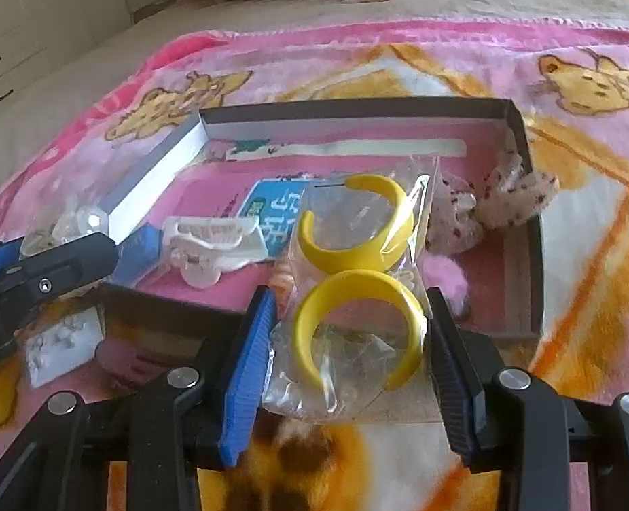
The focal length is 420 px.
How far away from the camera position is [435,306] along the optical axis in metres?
0.10

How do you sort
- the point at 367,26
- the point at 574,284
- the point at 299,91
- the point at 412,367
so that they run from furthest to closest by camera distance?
1. the point at 367,26
2. the point at 299,91
3. the point at 574,284
4. the point at 412,367

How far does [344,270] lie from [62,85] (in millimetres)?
1217

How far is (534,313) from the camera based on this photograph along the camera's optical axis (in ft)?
0.52

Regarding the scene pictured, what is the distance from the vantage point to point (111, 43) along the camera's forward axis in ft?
4.25

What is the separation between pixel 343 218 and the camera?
0.426ft

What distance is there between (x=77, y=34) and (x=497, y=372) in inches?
113.70

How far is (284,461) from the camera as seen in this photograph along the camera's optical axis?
17.2 cm

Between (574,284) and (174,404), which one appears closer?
(174,404)

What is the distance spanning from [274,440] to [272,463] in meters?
0.01

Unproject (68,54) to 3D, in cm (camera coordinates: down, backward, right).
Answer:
(-118.3, -206.2, -158.3)

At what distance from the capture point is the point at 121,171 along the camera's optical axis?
40.7 cm

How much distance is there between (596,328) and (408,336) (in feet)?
0.47

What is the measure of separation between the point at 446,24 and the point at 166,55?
0.51m

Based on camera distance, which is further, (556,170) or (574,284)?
(556,170)

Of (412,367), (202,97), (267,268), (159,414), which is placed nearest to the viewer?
(159,414)

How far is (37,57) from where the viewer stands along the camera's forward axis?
1.86 metres

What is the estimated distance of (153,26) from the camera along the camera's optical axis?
1304 mm

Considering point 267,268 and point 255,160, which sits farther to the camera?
point 255,160

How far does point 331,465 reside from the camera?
0.17 metres

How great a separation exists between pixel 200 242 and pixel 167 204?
11.6 centimetres

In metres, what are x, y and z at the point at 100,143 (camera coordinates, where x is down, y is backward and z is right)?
(-0.139, -0.493, -0.291)

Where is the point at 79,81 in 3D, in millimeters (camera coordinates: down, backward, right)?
(-443, -931, -652)
